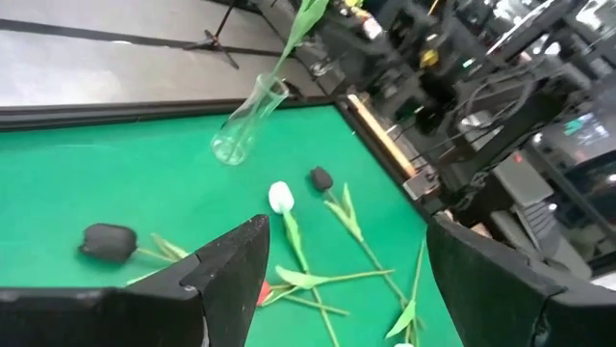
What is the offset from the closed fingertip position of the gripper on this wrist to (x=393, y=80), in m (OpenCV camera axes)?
(0.087, -0.132, 0.257)

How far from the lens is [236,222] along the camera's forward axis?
1.438ft

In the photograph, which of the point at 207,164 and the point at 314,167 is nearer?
the point at 207,164

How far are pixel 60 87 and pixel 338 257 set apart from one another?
1.656 m

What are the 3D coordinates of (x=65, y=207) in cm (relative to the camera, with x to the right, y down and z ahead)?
(-25.3, 3.2, 31.9)

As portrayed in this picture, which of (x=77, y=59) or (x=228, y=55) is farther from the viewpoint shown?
(x=228, y=55)

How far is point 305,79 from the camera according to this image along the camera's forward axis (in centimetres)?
333.0

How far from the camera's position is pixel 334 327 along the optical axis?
0.432m

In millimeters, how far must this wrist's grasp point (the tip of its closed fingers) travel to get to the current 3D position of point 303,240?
395

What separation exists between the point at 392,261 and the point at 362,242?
81mm

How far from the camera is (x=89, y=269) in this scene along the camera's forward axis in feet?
0.984

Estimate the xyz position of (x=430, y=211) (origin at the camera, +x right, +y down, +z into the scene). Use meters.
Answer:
(0.302, 0.088, 0.784)

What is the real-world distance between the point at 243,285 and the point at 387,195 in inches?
27.48

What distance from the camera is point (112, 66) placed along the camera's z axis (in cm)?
174.0

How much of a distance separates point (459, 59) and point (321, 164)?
0.330 metres

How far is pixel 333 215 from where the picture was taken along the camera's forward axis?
579mm

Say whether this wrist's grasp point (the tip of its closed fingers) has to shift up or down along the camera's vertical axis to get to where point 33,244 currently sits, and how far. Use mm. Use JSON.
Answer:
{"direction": "down", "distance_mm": 43}

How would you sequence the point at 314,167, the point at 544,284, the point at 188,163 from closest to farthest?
the point at 544,284 → the point at 188,163 → the point at 314,167

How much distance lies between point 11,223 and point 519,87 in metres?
0.652

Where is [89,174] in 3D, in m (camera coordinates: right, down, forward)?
(-0.252, -0.002, 0.353)

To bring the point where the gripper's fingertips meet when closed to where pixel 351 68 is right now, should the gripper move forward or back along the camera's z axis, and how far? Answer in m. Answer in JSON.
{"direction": "forward", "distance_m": 0.253}

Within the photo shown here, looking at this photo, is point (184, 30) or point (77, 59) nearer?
point (77, 59)

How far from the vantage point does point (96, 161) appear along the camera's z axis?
368mm

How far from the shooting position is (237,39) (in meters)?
2.908

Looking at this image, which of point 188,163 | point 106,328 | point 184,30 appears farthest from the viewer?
point 184,30

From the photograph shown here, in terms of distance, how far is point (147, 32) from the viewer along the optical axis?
84.03 inches

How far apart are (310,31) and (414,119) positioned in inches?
7.76
